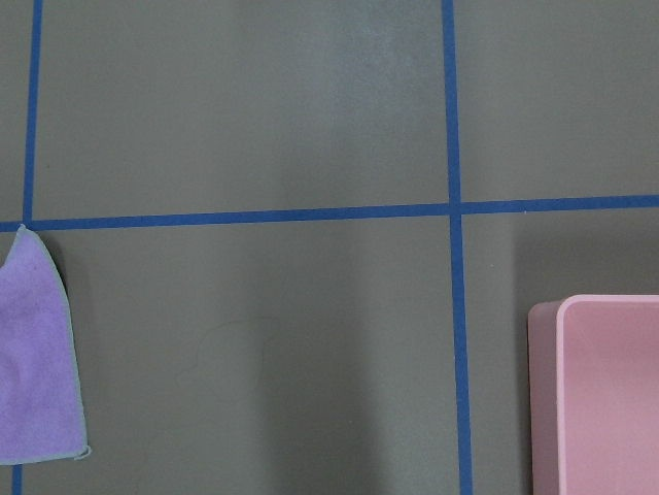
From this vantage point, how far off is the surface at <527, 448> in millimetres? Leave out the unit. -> 384
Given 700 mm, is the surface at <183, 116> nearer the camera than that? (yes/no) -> Yes.
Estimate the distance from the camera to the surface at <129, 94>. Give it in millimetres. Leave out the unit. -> 456
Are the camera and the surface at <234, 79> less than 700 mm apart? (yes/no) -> Yes.
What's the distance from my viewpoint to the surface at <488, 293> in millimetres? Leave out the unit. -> 397
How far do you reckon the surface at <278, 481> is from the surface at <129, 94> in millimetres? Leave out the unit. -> 380
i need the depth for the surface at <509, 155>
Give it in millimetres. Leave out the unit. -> 403
